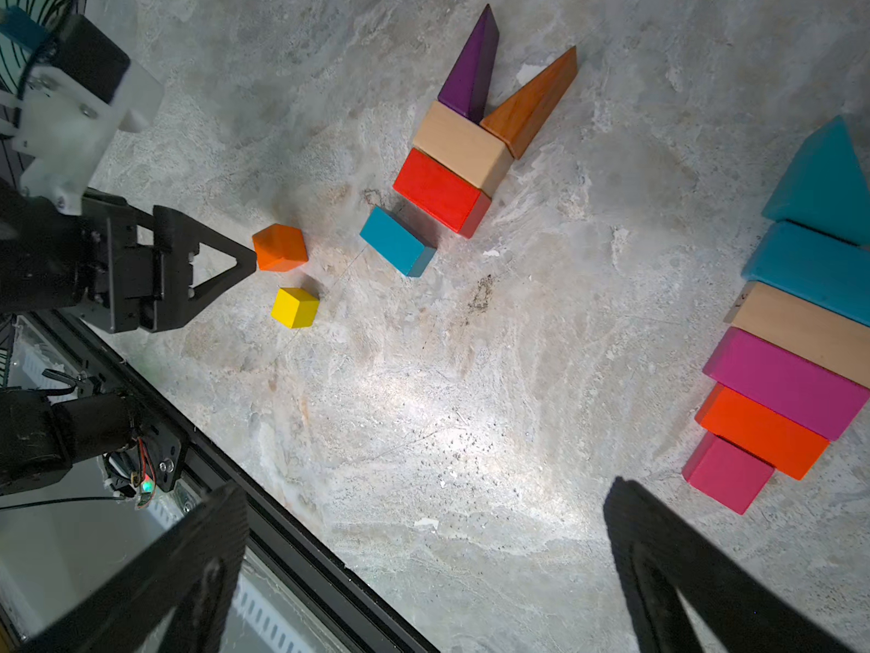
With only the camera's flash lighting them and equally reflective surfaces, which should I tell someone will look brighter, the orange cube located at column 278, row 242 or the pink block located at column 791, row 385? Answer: The pink block.
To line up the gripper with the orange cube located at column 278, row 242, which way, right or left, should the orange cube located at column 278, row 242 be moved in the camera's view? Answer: Right.
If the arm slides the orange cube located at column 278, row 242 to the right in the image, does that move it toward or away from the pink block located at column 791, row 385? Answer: Toward.
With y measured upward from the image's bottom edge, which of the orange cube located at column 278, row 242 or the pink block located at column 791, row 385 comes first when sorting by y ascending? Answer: The pink block.
